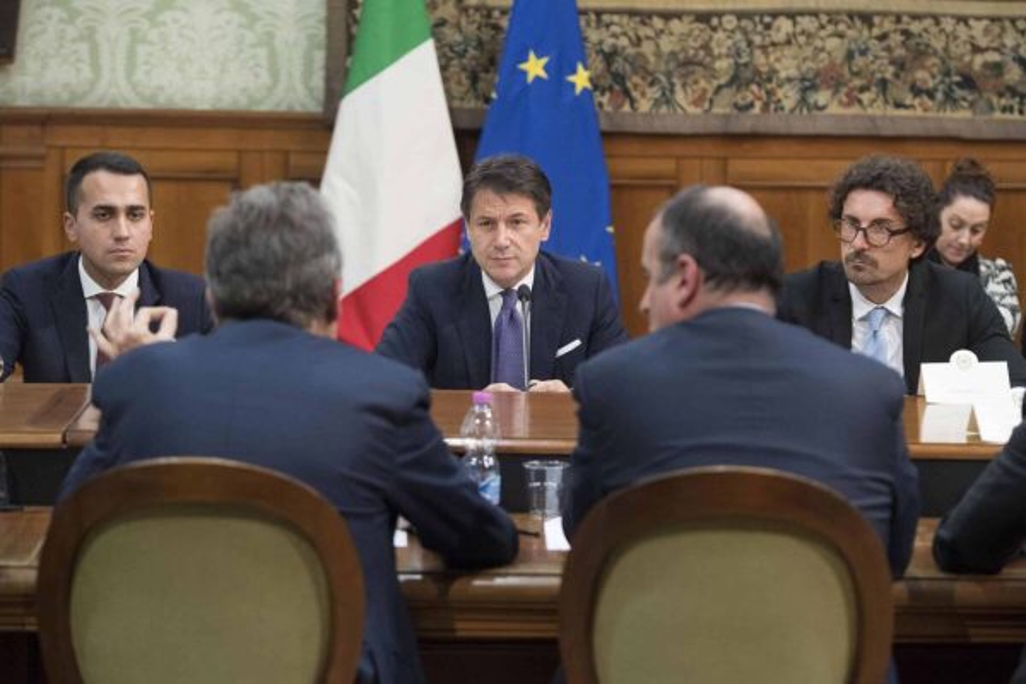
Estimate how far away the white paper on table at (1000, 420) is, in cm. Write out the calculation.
Edge pixels: (1001, 392), (1001, 445)
Physical span ≈ 10.0 cm
Span in the image = 445 - 392 = 53 px
Focal length ≈ 3270 px
Distance from the camera = focal length * physical span / span in the image = 3270 * 10.0 / 53 = 617.0 cm
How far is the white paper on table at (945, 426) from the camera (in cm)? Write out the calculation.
Edge pixels: (919, 424), (969, 423)
Physical span ≈ 9.8 cm
Span in the image = sqrt((969 - 919)^2 + (424 - 423)^2) = 50 px
Distance from the camera = focal length * physical span / span in the image = 3270 * 9.8 / 50 = 640.9 cm
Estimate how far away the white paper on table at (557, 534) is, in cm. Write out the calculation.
Edge pixels: (557, 516), (557, 551)
Physical span ≈ 5.6 cm
Span in the image = 551 - 516 = 35 px
Distance from the camera = focal length * physical span / span in the image = 3270 * 5.6 / 35 = 523.2 cm
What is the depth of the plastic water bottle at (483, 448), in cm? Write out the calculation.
Edge pixels: (477, 391), (490, 502)
Physical span ≈ 19.6 cm
Span in the image = sqrt((490 - 477)^2 + (502 - 391)^2) = 112 px
Distance from the camera = focal length * physical span / span in the image = 3270 * 19.6 / 112 = 572.3 cm
